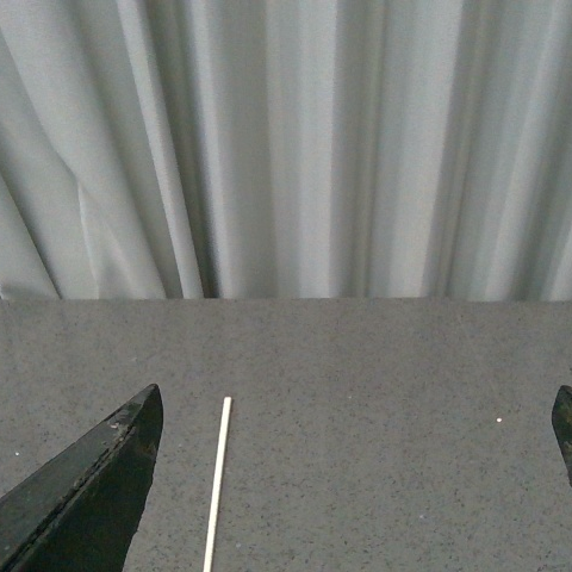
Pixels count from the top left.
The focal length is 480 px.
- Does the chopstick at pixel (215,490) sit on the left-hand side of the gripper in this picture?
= Yes.
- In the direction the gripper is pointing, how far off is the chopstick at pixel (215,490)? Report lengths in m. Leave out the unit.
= 0.191
